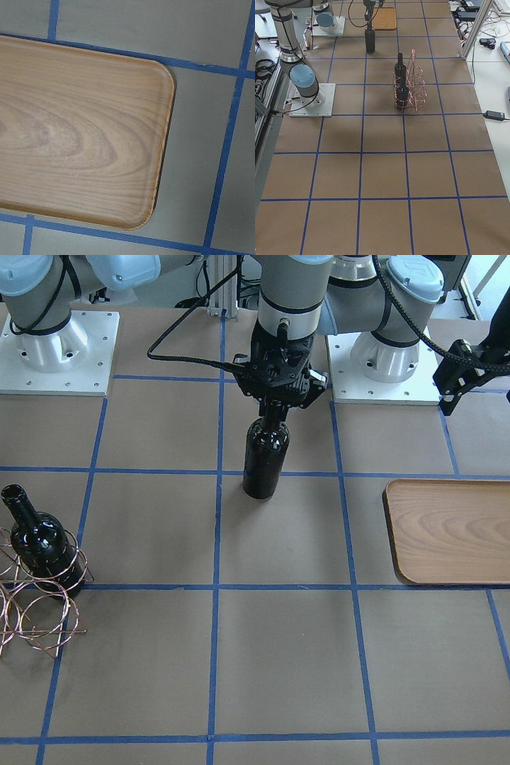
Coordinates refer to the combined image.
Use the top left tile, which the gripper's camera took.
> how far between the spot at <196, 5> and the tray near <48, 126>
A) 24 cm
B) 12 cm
A) 24 cm
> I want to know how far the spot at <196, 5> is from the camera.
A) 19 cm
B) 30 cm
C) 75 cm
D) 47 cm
D) 47 cm
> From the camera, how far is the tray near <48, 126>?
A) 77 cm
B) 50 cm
B) 50 cm
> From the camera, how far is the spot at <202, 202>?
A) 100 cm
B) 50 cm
B) 50 cm
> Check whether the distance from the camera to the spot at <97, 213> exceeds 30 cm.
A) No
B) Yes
B) Yes
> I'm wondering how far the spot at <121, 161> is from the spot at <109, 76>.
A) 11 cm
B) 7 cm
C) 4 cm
A) 11 cm
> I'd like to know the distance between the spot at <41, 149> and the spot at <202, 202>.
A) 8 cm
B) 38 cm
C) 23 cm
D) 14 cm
C) 23 cm
